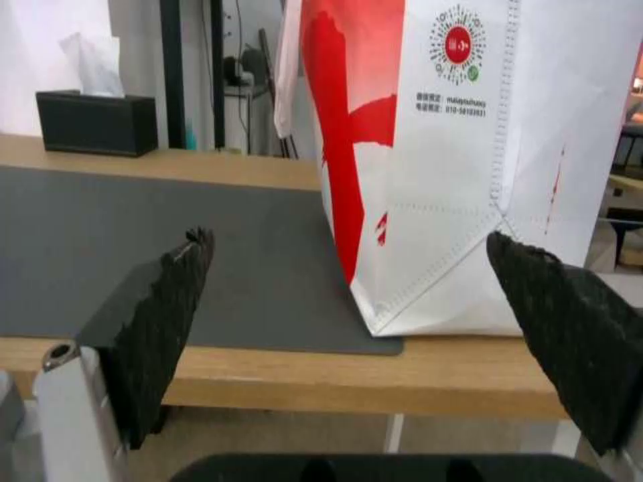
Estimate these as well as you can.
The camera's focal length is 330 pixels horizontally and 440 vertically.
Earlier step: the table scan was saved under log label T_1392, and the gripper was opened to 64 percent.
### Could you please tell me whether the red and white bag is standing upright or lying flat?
Standing upright

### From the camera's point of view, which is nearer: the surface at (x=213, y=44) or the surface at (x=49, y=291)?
the surface at (x=49, y=291)

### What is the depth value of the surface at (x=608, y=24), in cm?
approx. 25.8 cm

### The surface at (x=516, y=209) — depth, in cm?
approx. 28.3 cm

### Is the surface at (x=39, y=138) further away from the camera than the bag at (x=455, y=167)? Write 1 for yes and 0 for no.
1

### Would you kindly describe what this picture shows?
A red and white bag stands on a wooden table beside a dark grey mat, with a black tissue box further back and two dark gripper fingers in the foreground.

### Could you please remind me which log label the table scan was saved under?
The table scan was saved under log label T_1392.

